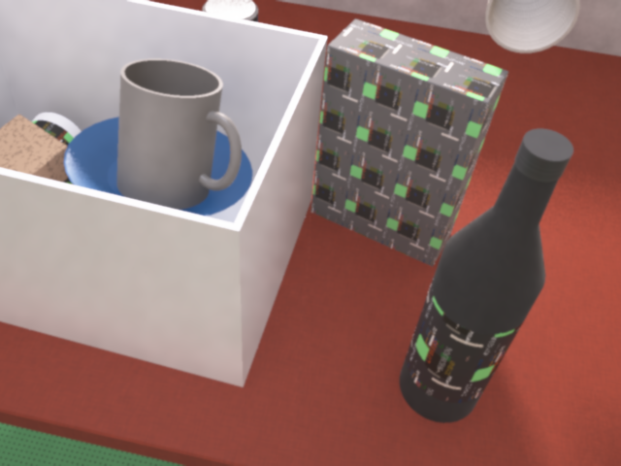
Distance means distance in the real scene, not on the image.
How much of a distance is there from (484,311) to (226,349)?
224mm

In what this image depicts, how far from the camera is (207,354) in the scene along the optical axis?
56.0cm

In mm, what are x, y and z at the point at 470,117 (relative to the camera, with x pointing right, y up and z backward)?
(141, 101, -552)

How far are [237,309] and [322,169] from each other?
9.58 inches

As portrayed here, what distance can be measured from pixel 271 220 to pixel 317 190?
7.50 inches

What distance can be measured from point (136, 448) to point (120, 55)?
1.308 feet

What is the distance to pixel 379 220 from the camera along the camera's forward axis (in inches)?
27.34

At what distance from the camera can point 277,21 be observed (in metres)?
1.027

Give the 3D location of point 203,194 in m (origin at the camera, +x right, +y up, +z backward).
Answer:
(-0.101, 0.036, -0.590)

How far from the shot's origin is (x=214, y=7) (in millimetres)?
831

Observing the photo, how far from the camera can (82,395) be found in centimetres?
57.1

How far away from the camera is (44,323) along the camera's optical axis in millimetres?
596

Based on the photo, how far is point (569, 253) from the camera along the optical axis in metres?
0.728

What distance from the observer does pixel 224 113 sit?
0.687 meters

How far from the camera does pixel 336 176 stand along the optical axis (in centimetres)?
68.3

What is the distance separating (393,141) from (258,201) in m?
0.202

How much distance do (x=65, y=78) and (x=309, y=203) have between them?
0.312 metres

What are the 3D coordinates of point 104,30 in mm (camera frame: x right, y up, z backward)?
(-214, 210, -648)
